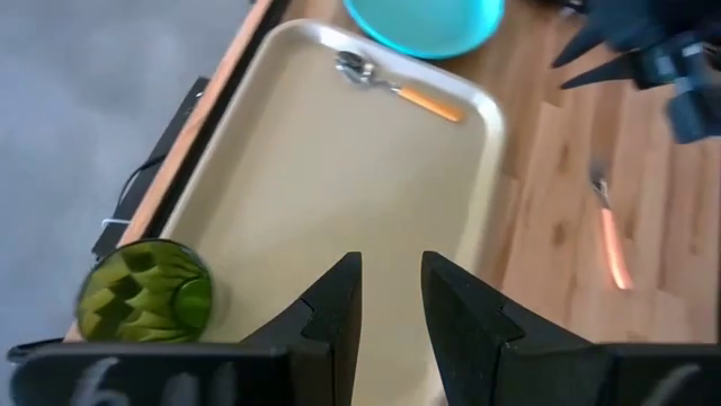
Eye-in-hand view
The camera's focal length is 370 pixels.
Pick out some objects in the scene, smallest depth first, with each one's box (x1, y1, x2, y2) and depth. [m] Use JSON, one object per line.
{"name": "green glass cup", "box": [75, 239, 213, 343], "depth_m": 0.261}
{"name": "beige tray", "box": [162, 20, 505, 406], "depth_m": 0.467}
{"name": "spoon with orange handle", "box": [336, 51, 464, 123], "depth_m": 0.497}
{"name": "spoon with orange handle", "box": [591, 168, 633, 290], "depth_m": 0.507}

